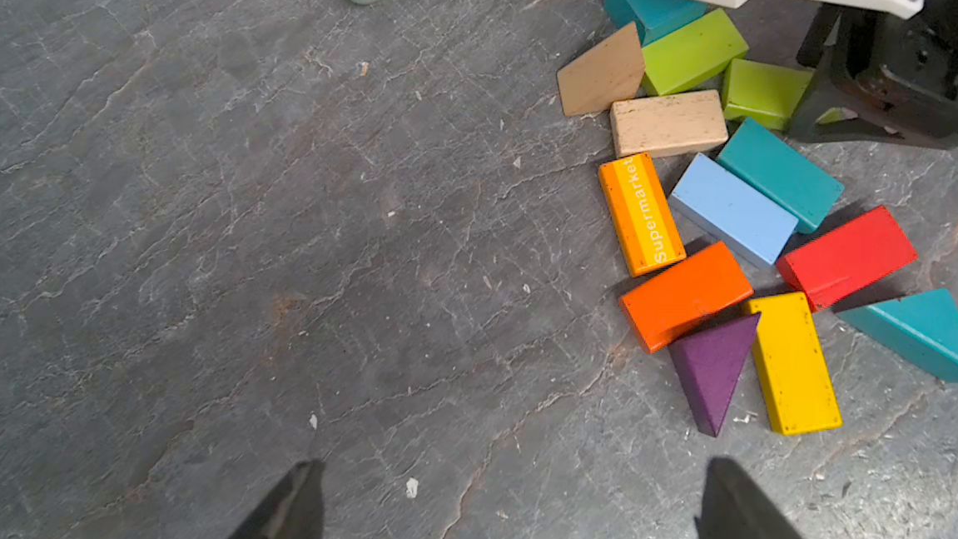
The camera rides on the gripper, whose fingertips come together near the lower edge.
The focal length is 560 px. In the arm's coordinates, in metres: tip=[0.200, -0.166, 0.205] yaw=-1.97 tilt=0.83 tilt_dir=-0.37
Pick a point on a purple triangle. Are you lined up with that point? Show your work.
Purple triangle: pixel (707, 354)
Going straight down, the gripper lands at: (522, 444)
Offset right in the picture ≈ 0.087 m
Offset up in the picture ≈ 0.037 m
Picture right, in the arm's axes = (cos(yaw), sin(yaw)) = (cos(-1.97), sin(-1.97)) = (-0.389, -0.921)
Picture up, in the arm's axes = (-sin(yaw), cos(yaw)) = (0.921, -0.389)
Move = offset right × picture right + offset up × picture up = 0.087 × (-0.389, -0.921) + 0.037 × (0.921, -0.389) = (0.000, -0.095) m
Goal = tip + move = (0.200, -0.166) + (0.000, -0.095) = (0.200, -0.261) m
Length of the move = √(0.000² + (-0.095)²) = 0.095 m
Lined up (within 0.02 m)? 0.095 ≥ 0.02, so no
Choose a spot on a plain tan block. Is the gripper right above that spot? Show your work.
Plain tan block: pixel (668, 125)
Going straight down, the gripper lands at: (522, 444)
Offset right in the picture ≈ 0.084 m
Offset up in the picture ≈ 0.153 m
Picture right, in the arm's axes = (cos(yaw), sin(yaw)) = (cos(-1.97), sin(-1.97)) = (-0.389, -0.921)
Picture up, in the arm's axes = (-sin(yaw), cos(yaw)) = (0.921, -0.389)
Move = offset right × picture right + offset up × picture up = 0.084 × (-0.389, -0.921) + 0.153 × (0.921, -0.389) = (0.108, -0.137) m
Goal = tip + move = (0.200, -0.166) + (0.108, -0.137) = (0.308, -0.303) m
Length of the move = √(0.108² + (-0.137)²) = 0.174 m
Lined up (within 0.02 m)? 0.174 ≥ 0.02, so no
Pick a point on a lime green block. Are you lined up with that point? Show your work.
Lime green block: pixel (691, 55)
Going straight down, the gripper lands at: (522, 444)
Offset right in the picture ≈ 0.100 m
Offset up in the picture ≈ 0.192 m
Picture right, in the arm's axes = (cos(yaw), sin(yaw)) = (cos(-1.97), sin(-1.97)) = (-0.389, -0.921)
Picture up, in the arm's axes = (-sin(yaw), cos(yaw)) = (0.921, -0.389)
Move = offset right × picture right + offset up × picture up = 0.100 × (-0.389, -0.921) + 0.192 × (0.921, -0.389) = (0.138, -0.167) m
Goal = tip + move = (0.200, -0.166) + (0.138, -0.167) = (0.338, -0.333) m
Length of the move = √(0.138² + (-0.167)²) = 0.217 m
Lined up (within 0.02 m)? 0.217 ≥ 0.02, so no
